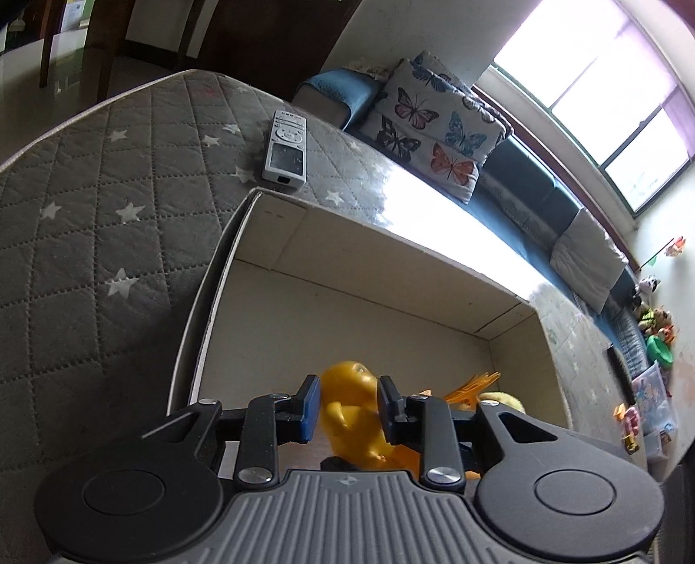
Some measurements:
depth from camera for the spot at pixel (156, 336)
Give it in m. Depth: 0.177 m.
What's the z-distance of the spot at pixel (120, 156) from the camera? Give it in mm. About 230 mm from the camera.
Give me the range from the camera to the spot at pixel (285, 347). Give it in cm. Estimated at 21.2 cm.
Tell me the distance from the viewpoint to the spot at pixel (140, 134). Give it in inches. Depth: 10.1 in.
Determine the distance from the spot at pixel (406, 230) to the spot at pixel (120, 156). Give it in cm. My estimate is 33.1 cm.
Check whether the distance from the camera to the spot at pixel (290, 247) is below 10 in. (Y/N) Y.
